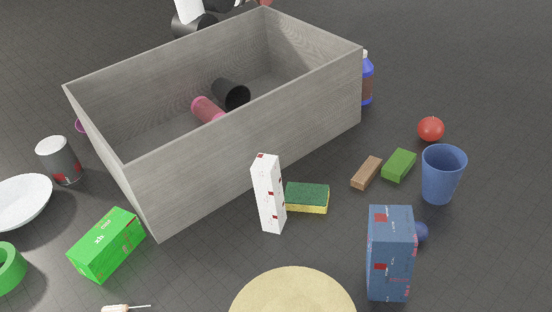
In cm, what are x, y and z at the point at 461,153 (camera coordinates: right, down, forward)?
(37.2, -0.6, 82.3)

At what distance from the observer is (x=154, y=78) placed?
43.67 inches

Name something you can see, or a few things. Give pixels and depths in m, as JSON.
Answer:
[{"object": "box", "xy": [107, 244], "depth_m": 0.794}, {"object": "cup", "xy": [440, 181], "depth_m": 0.808}, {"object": "block", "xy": [398, 165], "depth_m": 0.932}]

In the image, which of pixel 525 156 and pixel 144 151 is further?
pixel 144 151

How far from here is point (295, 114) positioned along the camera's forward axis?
0.93 metres

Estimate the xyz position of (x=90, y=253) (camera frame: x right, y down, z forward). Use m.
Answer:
(-0.353, 0.186, 0.782)

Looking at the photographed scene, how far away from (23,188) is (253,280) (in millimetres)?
665

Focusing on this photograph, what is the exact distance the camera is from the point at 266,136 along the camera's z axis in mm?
909

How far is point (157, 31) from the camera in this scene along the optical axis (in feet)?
5.58

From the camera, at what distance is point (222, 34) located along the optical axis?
1172 mm

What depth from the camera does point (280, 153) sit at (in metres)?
0.97

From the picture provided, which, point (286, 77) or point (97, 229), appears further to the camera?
point (286, 77)

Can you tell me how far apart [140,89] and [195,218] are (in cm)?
41.8

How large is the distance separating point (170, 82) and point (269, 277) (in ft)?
2.11

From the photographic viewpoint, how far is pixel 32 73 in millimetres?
1532

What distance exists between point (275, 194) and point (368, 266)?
0.700 ft

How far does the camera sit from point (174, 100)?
1.18 m

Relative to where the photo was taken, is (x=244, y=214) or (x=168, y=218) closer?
(x=168, y=218)
